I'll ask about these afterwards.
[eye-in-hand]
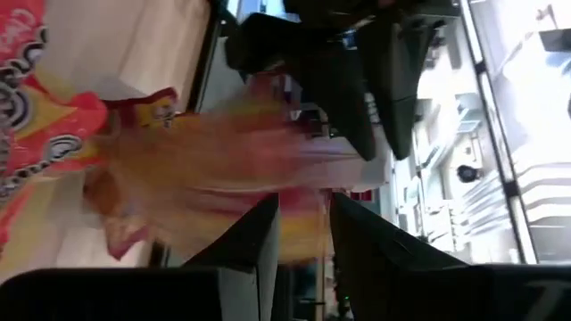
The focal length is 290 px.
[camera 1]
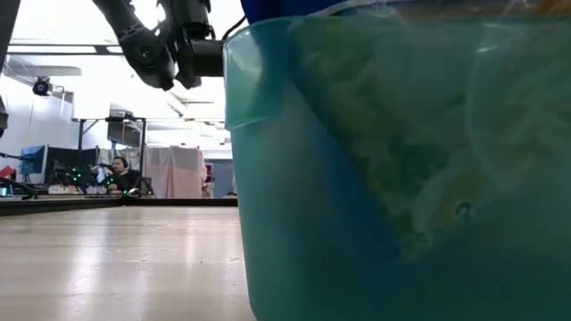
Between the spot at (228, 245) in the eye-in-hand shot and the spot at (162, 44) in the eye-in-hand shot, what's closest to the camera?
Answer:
spot at (228, 245) in the eye-in-hand shot
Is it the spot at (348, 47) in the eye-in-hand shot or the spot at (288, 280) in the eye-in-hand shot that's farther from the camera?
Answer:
spot at (288, 280) in the eye-in-hand shot
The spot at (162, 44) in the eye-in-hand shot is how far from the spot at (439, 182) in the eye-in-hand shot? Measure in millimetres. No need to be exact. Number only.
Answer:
4133
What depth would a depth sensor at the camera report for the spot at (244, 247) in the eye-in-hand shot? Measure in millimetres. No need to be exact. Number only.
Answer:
66
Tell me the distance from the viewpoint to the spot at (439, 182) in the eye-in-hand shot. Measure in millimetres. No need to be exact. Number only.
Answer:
3853
